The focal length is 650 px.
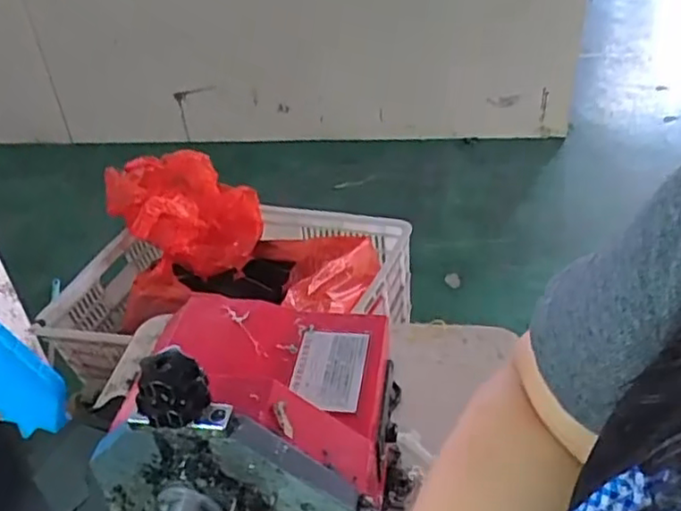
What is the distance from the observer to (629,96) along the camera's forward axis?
2.55 m

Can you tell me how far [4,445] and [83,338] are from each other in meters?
0.52

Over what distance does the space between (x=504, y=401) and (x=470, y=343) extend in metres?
0.48

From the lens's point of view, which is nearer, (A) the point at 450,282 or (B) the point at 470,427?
(B) the point at 470,427

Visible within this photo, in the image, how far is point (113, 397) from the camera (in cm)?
80.5

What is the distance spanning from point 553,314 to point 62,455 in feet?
1.65

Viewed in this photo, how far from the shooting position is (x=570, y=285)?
322mm

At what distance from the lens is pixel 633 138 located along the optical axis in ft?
7.83

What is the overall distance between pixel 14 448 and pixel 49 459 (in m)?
0.04

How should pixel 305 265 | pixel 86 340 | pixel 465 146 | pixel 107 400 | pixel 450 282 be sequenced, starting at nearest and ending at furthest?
pixel 107 400, pixel 86 340, pixel 305 265, pixel 450 282, pixel 465 146

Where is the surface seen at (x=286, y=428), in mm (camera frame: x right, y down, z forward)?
(-39, 126, 470)

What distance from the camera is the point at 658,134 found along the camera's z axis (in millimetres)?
2417

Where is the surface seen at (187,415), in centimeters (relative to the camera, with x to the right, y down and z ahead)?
(-9.9, 10.3, 41.5)

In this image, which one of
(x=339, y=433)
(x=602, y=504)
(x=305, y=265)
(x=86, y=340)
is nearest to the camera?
(x=602, y=504)

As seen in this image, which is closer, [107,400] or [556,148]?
[107,400]

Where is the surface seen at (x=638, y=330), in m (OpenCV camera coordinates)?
(0.117, 0.029, 0.253)

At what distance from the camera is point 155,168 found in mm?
1310

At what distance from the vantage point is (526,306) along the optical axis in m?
1.98

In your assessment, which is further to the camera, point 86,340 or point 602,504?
point 86,340

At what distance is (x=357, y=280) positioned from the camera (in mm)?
1091

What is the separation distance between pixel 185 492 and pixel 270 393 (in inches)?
3.52

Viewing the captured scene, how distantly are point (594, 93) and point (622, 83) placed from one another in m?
0.16

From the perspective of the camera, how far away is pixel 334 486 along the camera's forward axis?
45.8cm
